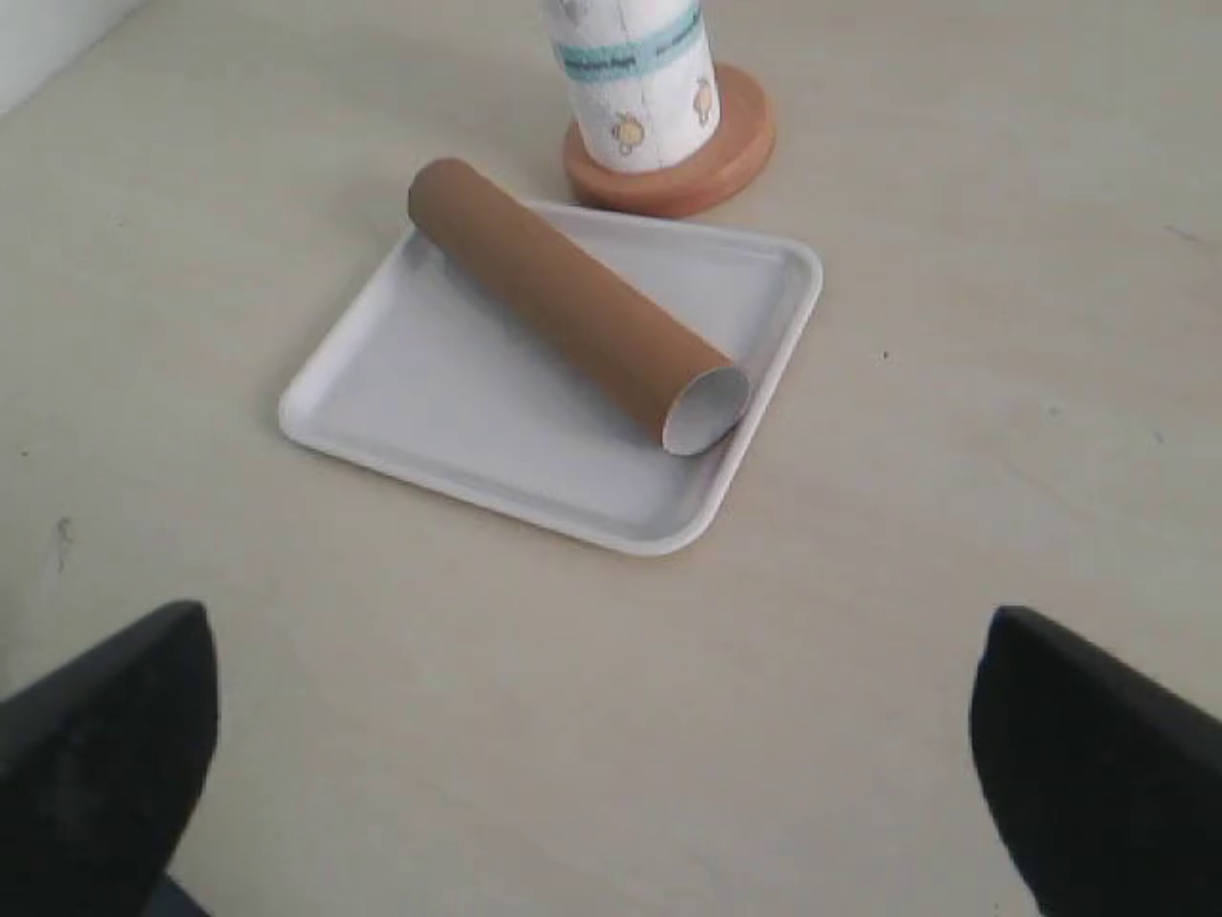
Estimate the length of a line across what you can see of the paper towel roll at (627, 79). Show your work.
Actual span ≈ 7.9 cm
Endpoints: (570, 91), (710, 63)
Span in pixels = √((710 − 570)² + (91 − 63)²) = 143 px
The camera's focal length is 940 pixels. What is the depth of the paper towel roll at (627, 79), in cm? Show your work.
Distance = focal length × actual span ÷ span in pixels = 940 × 7.9 ÷ 143 = 51.9 cm
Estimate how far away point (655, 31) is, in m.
0.484
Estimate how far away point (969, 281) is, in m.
0.461
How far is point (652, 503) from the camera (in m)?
0.431
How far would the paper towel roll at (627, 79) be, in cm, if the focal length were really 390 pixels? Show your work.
Distance = focal length × actual span ÷ span in pixels = 390 × 7.9 ÷ 143 = 21.5 cm
